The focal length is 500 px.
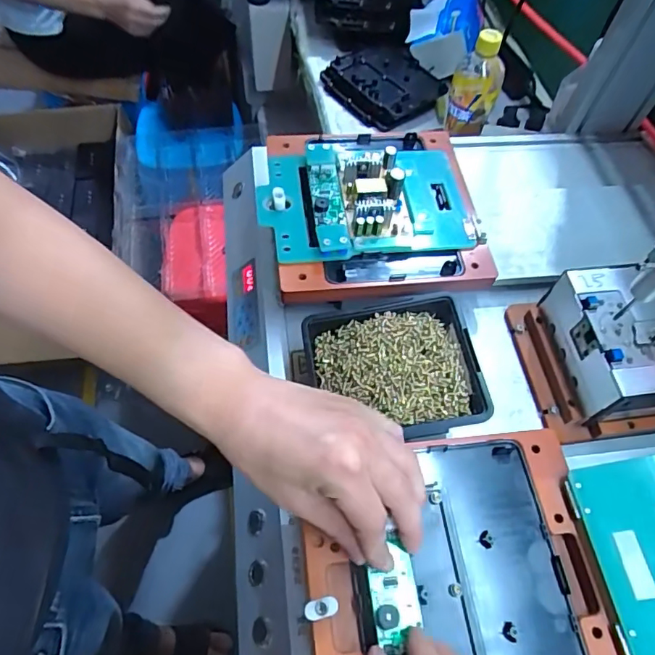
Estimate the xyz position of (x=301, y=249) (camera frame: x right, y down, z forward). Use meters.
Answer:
(-0.024, -0.070, 0.456)

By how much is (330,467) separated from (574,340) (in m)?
0.276

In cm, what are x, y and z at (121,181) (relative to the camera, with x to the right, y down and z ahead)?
(-47.5, -33.6, 116.2)

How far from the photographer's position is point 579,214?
560 mm

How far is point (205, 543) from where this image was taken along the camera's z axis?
1.236 m

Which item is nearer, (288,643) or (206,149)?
(288,643)

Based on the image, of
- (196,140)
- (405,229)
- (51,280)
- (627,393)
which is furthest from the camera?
(196,140)

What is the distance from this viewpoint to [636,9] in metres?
0.526

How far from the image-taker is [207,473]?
1.264 meters

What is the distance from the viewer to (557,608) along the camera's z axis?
0.328 meters

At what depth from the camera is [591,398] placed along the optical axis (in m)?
0.422

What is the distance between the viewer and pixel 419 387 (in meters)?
0.407

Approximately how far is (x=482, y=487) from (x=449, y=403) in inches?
2.68

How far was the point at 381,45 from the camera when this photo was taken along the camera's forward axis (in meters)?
0.951

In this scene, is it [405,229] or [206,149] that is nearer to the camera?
[405,229]

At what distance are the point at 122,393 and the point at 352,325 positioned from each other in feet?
3.637

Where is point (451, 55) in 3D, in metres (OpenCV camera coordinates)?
(0.214, -0.468, 0.869)

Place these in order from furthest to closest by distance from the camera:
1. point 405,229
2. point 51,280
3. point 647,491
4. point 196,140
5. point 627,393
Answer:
point 196,140 → point 405,229 → point 627,393 → point 647,491 → point 51,280

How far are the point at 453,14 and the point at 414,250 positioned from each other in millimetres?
596

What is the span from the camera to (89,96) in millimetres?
1374

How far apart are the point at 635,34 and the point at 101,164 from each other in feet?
4.491

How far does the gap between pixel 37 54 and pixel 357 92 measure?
95.7 cm

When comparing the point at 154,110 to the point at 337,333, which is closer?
the point at 337,333
